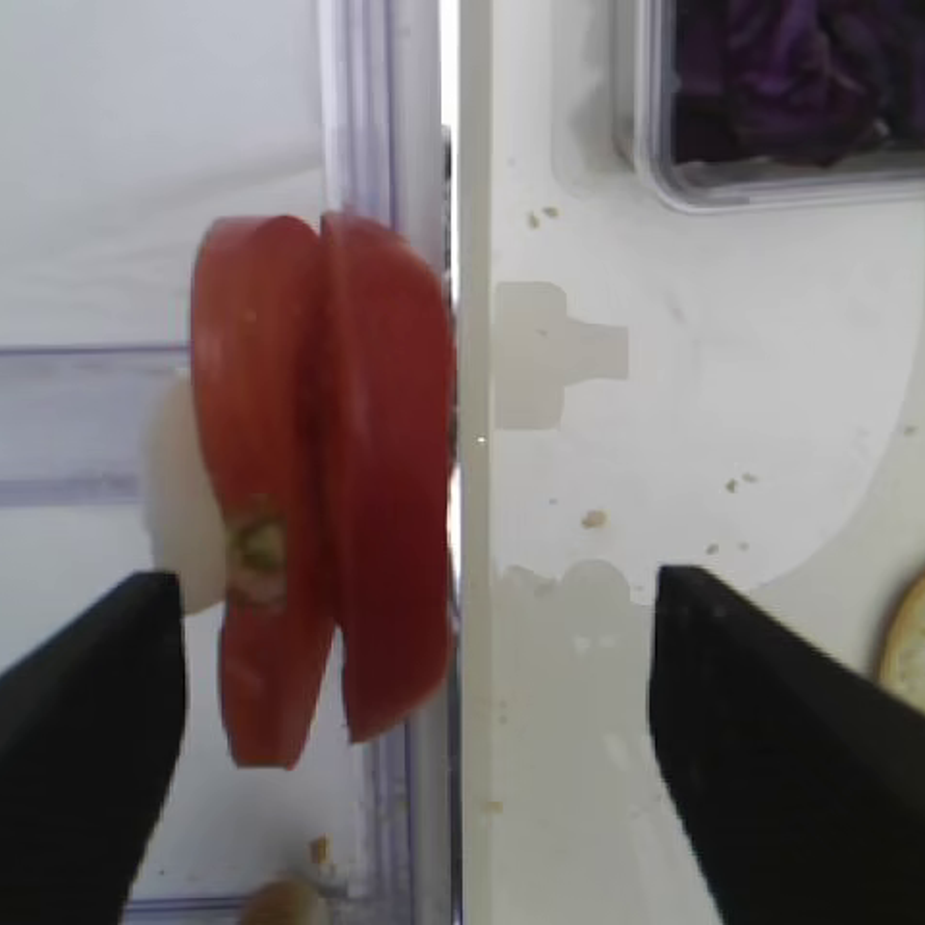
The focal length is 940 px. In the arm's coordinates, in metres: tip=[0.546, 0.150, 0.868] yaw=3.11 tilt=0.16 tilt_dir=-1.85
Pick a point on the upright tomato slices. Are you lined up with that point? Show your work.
Upright tomato slices: at (326, 484)
Spot straight below the gripper: (415, 590)
Offset right in the picture ≈ -0.013 m
Offset up in the picture ≈ 0.013 m
Picture right, in the arm's axes = (cos(yaw), sin(yaw)) = (cos(3.11), sin(3.11)) = (-1.000, 0.032)
Picture up, in the arm's axes = (-sin(yaw), cos(yaw)) = (-0.032, -1.000)
Move = offset right · picture right + offset up · picture up = -0.013 · (-1.000, 0.032) + 0.013 · (-0.032, -1.000) = (0.013, -0.013) m
Target = tip + move = (0.546, 0.150) + (0.013, -0.013) = (0.559, 0.137) m
Length of the move = √(0.013² + (-0.013)²) = 0.018 m
Lined up (within 0.02 m)? 0.018 < 0.02, so yes
